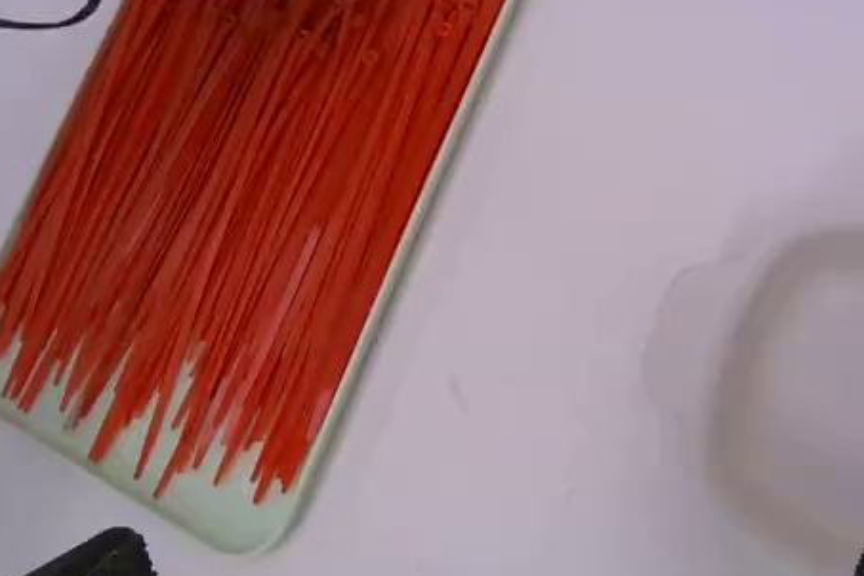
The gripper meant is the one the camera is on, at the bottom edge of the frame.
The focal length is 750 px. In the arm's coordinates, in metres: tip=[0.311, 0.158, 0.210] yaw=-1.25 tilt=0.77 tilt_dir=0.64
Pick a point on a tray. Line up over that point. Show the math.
Tray: pixel (273, 534)
Spot straight below the gripper: (679, 516)
Error right in the picture: about -0.197 m
Error up in the picture: about -0.008 m
Picture right, in the arm's axes = (cos(yaw), sin(yaw)) = (cos(-1.25), sin(-1.25)) = (0.315, -0.949)
Picture up, in the arm's axes = (-sin(yaw), cos(yaw)) = (0.949, 0.315)
Move = error right * picture right + error up * picture up = -0.197 * (0.315, -0.949) + (-0.008) * (0.949, 0.315) = (-0.070, 0.184) m
Goal = tip + move = (0.311, 0.158) + (-0.070, 0.184) = (0.241, 0.342) m
Length of the move = sqrt((-0.070)^2 + 0.184^2) = 0.197 m
Lined up to begin with (within 0.02 m)? 0.197 >= 0.02, so no
